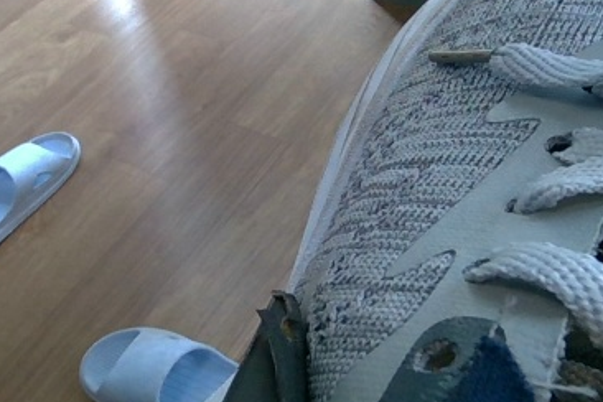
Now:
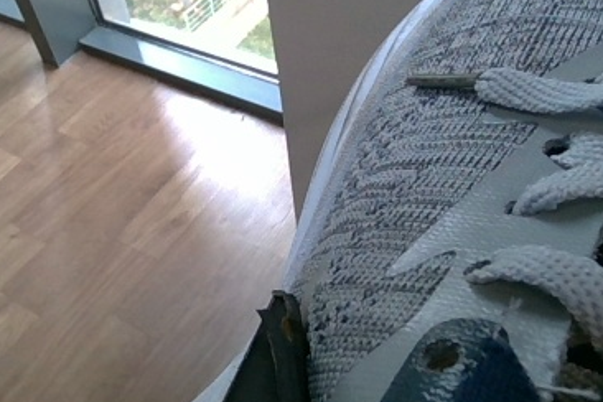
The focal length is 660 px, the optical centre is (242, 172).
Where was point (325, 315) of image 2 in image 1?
on the gripper
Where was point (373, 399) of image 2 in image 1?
on the gripper
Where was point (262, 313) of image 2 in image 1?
on the gripper
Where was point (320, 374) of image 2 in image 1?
on the gripper
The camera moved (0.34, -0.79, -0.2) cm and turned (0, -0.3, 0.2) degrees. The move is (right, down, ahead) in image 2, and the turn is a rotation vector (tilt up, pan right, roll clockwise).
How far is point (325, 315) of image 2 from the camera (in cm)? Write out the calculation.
In image 1: it moves with the camera, so can't triangulate
Estimated depth ≈ 8.9 cm
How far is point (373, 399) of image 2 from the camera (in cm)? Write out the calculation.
In image 1: it moves with the camera, so can't triangulate
Estimated depth ≈ 7.2 cm
